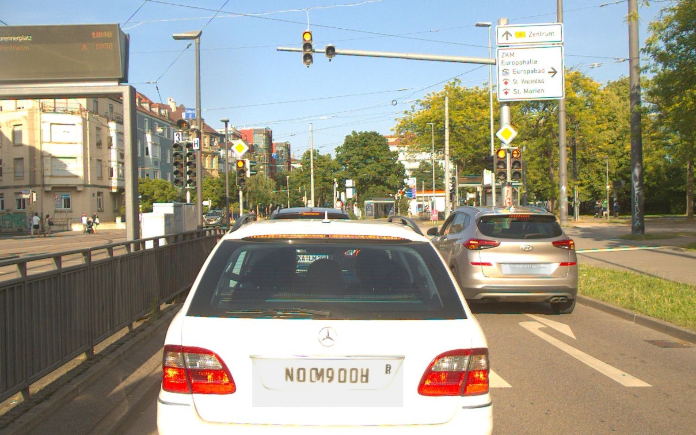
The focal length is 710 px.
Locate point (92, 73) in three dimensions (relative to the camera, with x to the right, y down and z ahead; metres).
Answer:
(-3.01, -1.62, 8.32)

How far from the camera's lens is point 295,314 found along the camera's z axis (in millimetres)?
3333

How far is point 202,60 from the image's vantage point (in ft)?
45.0

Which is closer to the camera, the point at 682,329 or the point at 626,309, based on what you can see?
the point at 682,329

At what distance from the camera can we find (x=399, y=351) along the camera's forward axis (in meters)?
3.30

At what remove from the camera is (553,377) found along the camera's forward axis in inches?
271

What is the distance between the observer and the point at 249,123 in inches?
897

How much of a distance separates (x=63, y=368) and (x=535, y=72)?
1606 centimetres

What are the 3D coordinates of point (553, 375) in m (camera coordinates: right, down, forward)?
(1.98, 1.45, 6.94)

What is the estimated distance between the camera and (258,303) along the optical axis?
3.47m

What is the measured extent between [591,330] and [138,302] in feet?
19.6

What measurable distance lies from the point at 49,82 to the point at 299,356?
6601 millimetres

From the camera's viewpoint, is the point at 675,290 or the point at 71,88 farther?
the point at 675,290

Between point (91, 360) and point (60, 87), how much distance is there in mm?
3556

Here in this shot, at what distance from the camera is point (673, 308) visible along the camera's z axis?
1050cm

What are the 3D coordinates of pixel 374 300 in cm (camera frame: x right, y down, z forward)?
(12, 37, 335)

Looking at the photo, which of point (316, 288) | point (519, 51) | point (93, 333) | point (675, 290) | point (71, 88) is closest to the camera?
point (316, 288)

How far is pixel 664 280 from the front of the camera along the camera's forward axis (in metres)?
12.9

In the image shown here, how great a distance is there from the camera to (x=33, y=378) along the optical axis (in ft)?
16.3

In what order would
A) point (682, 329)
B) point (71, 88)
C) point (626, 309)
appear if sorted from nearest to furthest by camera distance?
1. point (71, 88)
2. point (682, 329)
3. point (626, 309)

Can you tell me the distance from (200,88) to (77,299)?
8.44 meters

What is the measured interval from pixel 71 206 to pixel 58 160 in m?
4.71

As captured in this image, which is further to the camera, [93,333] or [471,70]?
[471,70]
